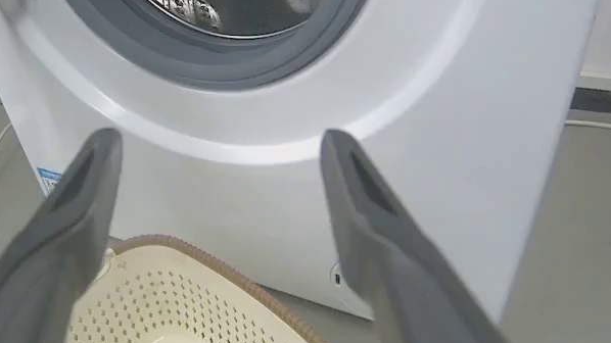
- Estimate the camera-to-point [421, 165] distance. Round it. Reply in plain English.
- Depth: 44 cm.
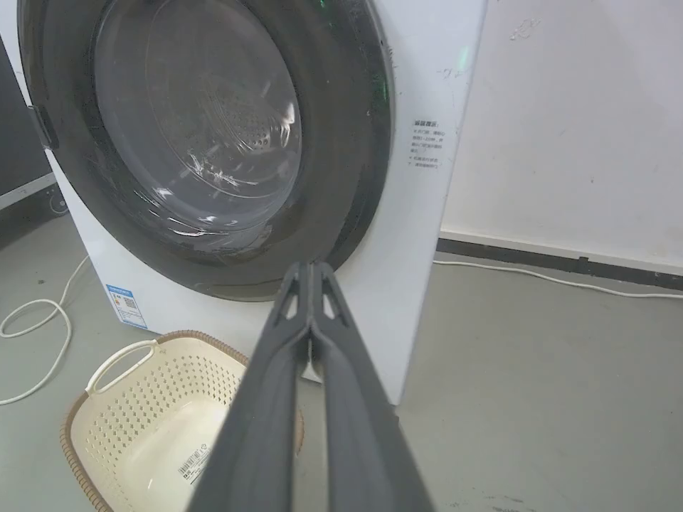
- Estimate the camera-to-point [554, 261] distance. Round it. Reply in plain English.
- Depth: 95 cm.
